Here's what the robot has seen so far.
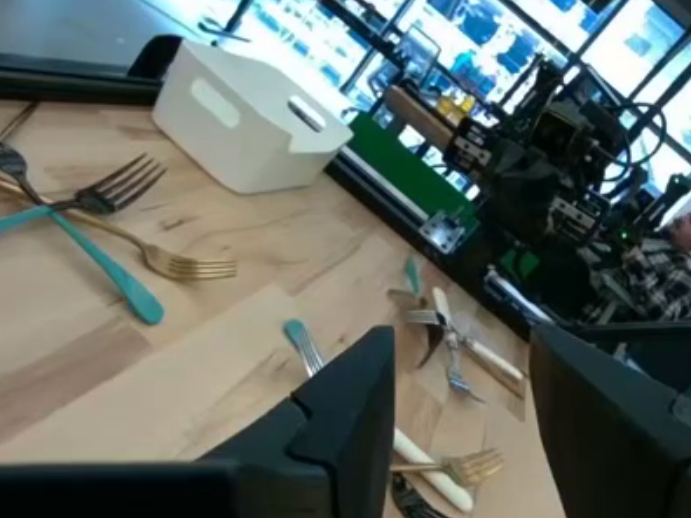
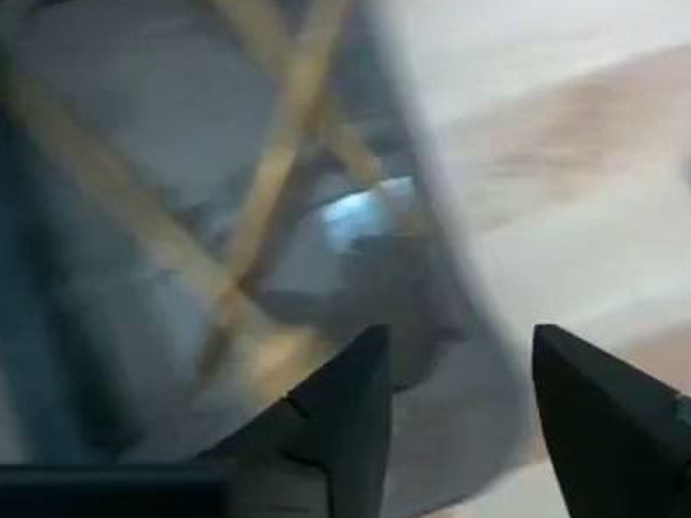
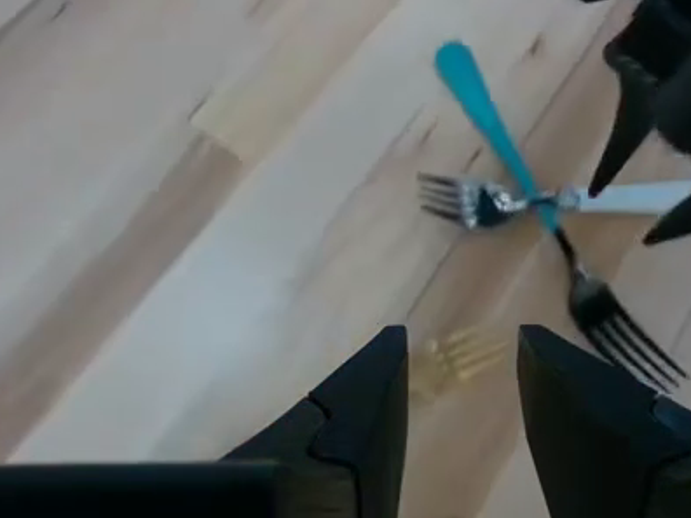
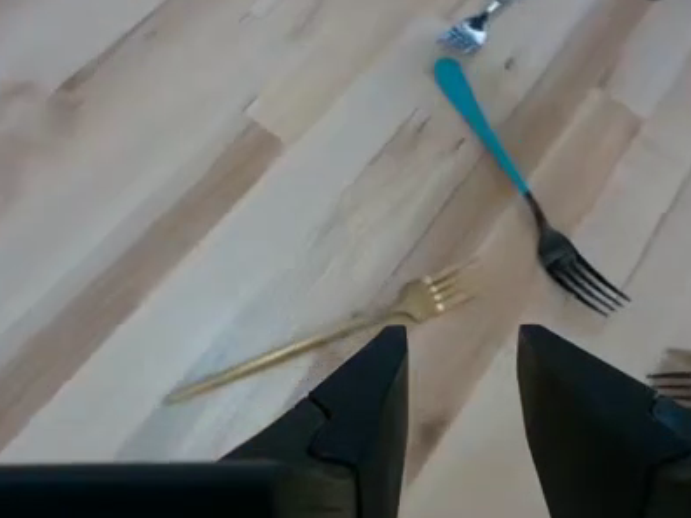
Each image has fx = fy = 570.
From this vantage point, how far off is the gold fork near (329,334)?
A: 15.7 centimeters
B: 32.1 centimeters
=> B
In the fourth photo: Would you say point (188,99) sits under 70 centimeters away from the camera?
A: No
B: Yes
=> B
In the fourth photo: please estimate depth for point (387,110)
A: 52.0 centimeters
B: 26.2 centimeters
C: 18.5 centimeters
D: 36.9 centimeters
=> D
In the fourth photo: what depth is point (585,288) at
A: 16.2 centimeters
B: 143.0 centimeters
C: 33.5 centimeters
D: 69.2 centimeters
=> C
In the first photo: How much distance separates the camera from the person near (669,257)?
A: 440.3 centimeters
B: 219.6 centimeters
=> B
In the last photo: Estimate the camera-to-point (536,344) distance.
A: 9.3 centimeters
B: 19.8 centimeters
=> A
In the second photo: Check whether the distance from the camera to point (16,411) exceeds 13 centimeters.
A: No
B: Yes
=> B
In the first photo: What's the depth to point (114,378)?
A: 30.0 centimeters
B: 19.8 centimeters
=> A
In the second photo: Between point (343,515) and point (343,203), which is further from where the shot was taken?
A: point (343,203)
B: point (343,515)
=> A
